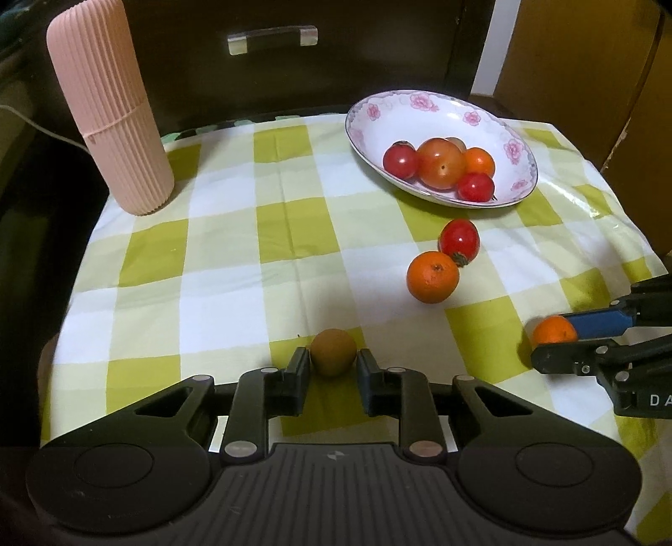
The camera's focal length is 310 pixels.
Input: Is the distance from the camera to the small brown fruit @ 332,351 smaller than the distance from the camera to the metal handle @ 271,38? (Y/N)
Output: Y
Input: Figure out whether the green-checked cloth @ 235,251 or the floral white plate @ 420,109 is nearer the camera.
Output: Looks like the green-checked cloth.
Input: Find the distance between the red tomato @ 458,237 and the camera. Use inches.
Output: 7.9 in, roughly.
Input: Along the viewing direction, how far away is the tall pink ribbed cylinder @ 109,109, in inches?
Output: 5.8 in from the camera.
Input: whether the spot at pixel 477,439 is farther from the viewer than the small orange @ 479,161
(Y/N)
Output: N
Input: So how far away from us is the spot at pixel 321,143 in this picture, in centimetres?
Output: The spot at pixel 321,143 sits about 28.8 cm away.
